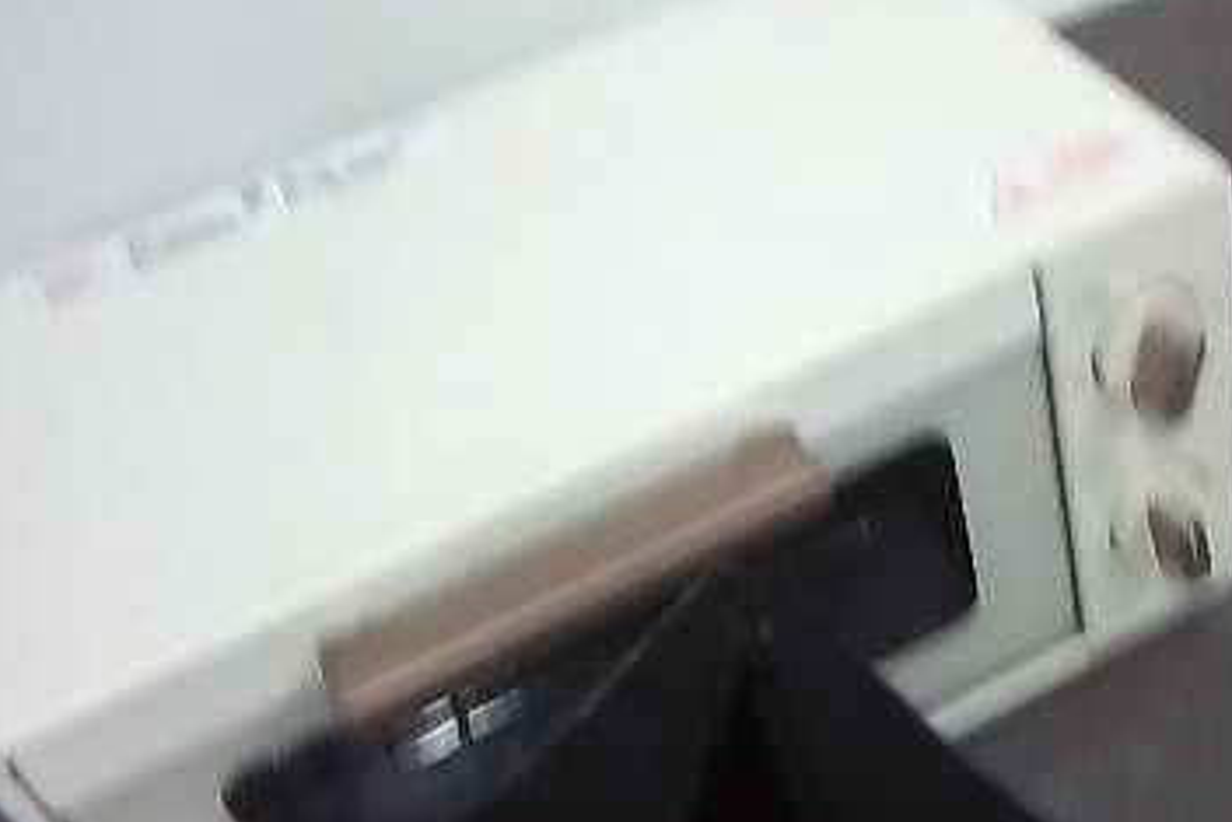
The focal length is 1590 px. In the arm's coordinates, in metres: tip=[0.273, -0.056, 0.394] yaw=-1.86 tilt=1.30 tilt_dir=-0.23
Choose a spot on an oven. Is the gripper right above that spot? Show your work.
Oven: at (610, 407)
Spot straight below the gripper: below the image
Offset right in the image ≈ -0.074 m
Offset up in the image ≈ 0.244 m
Image right, in the arm's axes = (cos(yaw), sin(yaw)) = (cos(-1.86), sin(-1.86)) = (-0.285, -0.958)
Image up, in the arm's axes = (-sin(yaw), cos(yaw)) = (0.958, -0.285)
Move = offset right × image right + offset up × image up = -0.074 × (-0.285, -0.958) + 0.244 × (0.958, -0.285) = (0.255, 0.001) m
Goal = tip + move = (0.273, -0.056) + (0.255, 0.001) = (0.528, -0.055) m
Length of the move = √(0.255² + 0.001²) = 0.255 m
Lined up (within 0.02 m)? 0.255 ≥ 0.02, so no
